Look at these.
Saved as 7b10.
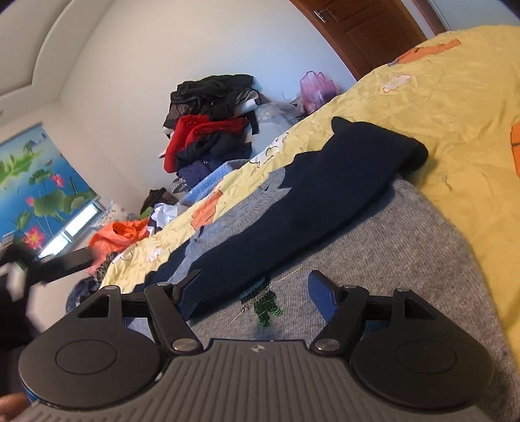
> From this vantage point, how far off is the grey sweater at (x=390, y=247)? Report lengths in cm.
12.4 centimeters.
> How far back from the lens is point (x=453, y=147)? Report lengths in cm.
13.7 centimeters.
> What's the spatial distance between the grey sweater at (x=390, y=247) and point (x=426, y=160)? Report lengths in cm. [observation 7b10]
9.0 centimeters.
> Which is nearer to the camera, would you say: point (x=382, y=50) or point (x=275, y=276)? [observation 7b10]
Point (x=275, y=276).
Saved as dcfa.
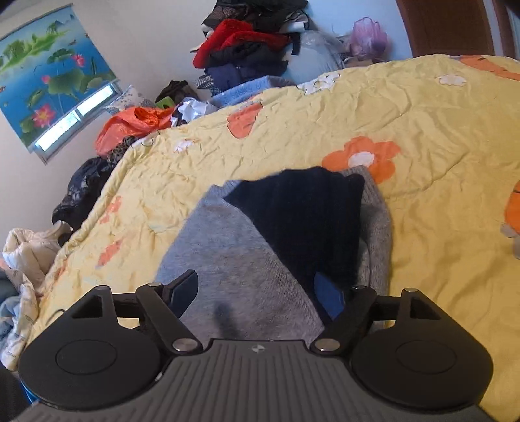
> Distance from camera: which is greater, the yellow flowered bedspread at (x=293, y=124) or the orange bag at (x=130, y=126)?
The orange bag.
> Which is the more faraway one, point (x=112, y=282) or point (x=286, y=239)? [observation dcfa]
Point (x=112, y=282).
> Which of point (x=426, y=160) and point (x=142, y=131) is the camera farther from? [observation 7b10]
Point (x=142, y=131).
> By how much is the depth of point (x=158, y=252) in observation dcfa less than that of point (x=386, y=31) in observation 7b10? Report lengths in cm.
107.5 centimeters.
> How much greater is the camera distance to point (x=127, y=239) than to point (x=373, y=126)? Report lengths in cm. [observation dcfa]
10.0 centimeters.
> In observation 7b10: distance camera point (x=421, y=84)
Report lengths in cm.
23.7 centimeters.
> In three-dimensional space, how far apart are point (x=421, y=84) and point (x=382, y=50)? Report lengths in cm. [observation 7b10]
197.7 centimeters.
